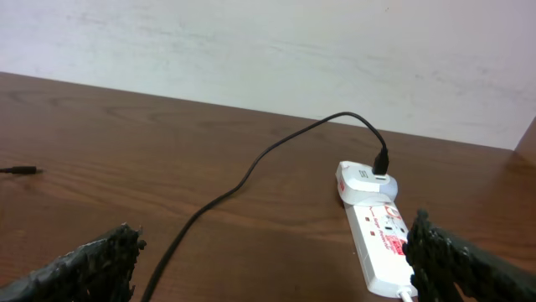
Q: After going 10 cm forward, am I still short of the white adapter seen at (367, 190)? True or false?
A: true
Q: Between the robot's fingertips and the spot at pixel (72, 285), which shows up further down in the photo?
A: the spot at pixel (72, 285)
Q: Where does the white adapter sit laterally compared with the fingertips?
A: right by 12.3 cm
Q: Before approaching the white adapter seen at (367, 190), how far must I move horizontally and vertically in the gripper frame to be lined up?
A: right by 12.3 cm, then down by 11.1 cm
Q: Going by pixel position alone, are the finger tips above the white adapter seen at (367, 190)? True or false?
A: false
